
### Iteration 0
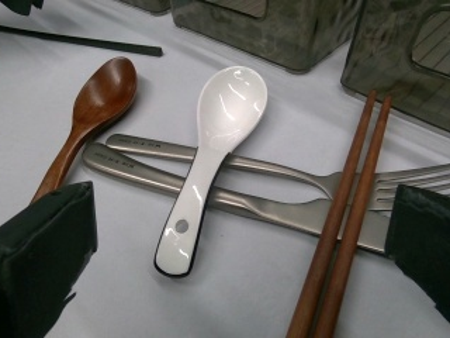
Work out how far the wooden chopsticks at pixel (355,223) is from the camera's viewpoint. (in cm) 14 centimeters
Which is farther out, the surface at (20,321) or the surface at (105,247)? the surface at (105,247)
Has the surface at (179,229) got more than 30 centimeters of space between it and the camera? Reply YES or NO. NO
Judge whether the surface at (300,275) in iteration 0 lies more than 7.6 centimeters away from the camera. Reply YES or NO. YES

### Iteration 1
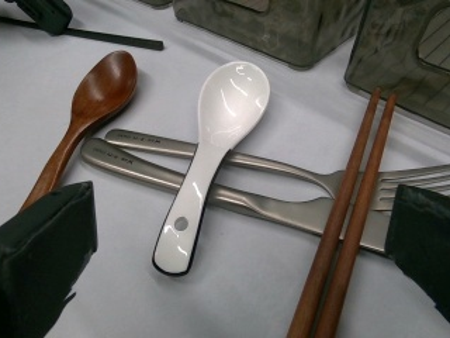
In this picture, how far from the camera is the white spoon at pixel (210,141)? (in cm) 16 centimeters
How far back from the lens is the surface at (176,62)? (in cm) 24 centimeters
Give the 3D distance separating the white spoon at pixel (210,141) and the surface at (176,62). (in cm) 11 centimeters
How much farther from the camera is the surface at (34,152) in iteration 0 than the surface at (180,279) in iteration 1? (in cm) 6 centimeters
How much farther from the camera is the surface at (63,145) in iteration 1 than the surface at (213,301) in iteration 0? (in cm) 4 centimeters
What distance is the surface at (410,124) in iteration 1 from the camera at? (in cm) 18 centimeters
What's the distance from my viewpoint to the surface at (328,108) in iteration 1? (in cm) 19 centimeters
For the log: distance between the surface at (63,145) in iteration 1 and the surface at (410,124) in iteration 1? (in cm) 20 centimeters
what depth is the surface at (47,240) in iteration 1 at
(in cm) 6 centimeters
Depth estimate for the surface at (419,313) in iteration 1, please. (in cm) 12 centimeters
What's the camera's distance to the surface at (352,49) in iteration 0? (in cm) 19 centimeters
